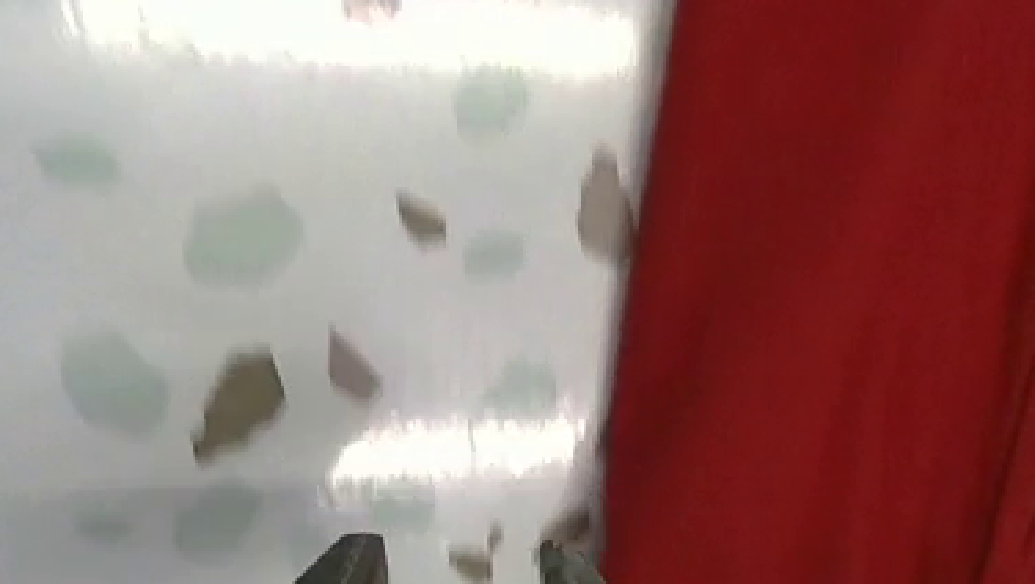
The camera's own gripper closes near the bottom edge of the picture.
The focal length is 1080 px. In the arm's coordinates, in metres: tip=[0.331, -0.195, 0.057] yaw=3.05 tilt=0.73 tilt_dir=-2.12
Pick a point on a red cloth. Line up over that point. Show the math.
Red cloth: pixel (1000, 362)
Where the gripper would land: (372, 471)
Gap right in the image ≈ 0.139 m
Gap up in the image ≈ 0.012 m
Image right, in the arm's axes = (cos(yaw), sin(yaw)) = (cos(3.05), sin(3.05)) = (-0.996, 0.091)
Image up, in the arm's axes = (-sin(yaw), cos(yaw)) = (-0.091, -0.996)
Move = gap right × image right + gap up × image up = 0.139 × (-0.996, 0.091) + 0.012 × (-0.091, -0.996) = (-0.140, 0.001) m
Goal = tip + move = (0.331, -0.195) + (-0.140, 0.001) = (0.191, -0.194) m
Distance to move = √((-0.140)² + 0.001²) = 0.140 m
Lined up before moving (within 0.02 m)? 0.140 ≥ 0.02, so no
